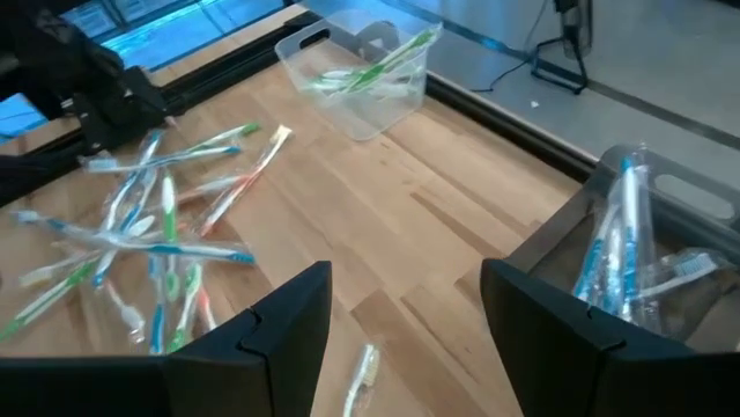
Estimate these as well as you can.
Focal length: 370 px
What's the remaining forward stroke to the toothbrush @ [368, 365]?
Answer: Roughly 154 millimetres.
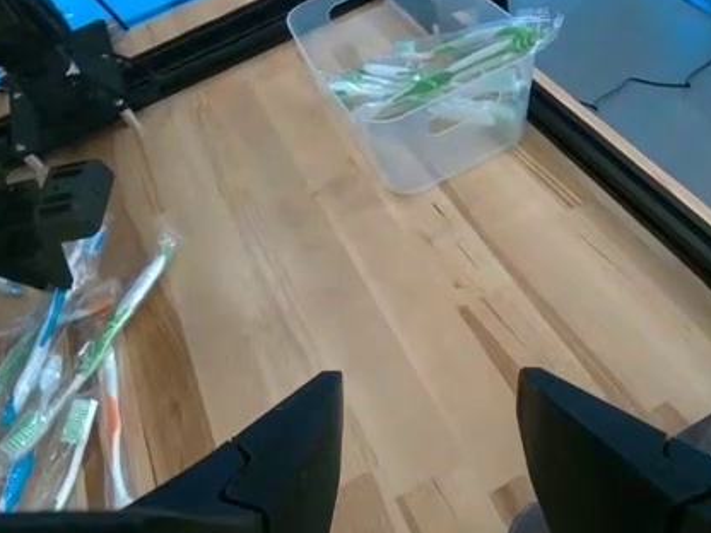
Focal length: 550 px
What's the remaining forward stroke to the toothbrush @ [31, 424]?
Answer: Roughly 215 millimetres.
